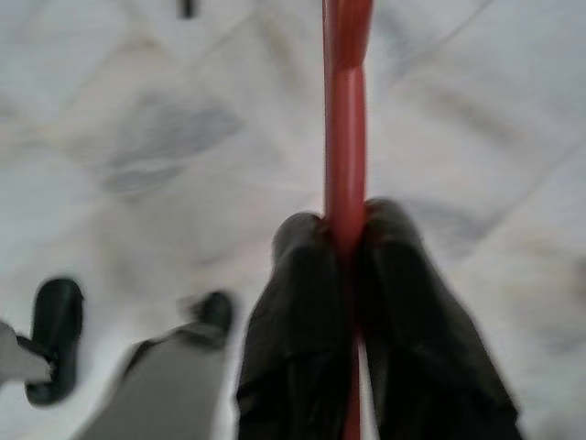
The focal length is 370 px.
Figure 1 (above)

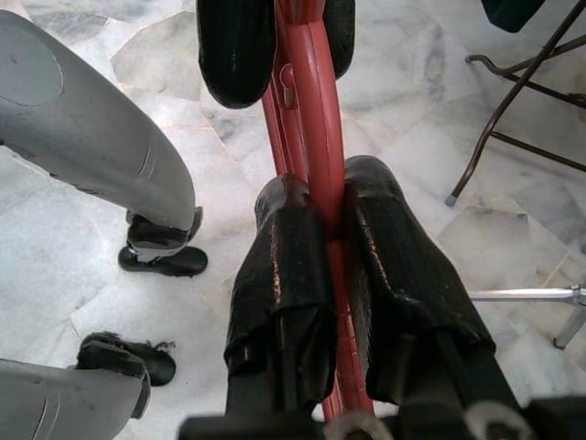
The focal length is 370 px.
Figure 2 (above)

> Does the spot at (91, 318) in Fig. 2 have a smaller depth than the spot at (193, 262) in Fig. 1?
No
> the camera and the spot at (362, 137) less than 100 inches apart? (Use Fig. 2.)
Yes
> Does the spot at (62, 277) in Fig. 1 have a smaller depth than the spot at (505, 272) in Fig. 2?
Yes
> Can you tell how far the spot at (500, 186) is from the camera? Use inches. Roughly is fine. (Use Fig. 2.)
42 inches
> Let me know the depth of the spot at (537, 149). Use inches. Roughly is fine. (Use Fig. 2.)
38 inches
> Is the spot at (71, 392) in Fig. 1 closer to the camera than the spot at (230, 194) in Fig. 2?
Yes
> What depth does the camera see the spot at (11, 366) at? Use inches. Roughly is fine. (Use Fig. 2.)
11 inches
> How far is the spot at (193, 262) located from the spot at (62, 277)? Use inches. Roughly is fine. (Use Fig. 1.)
8 inches
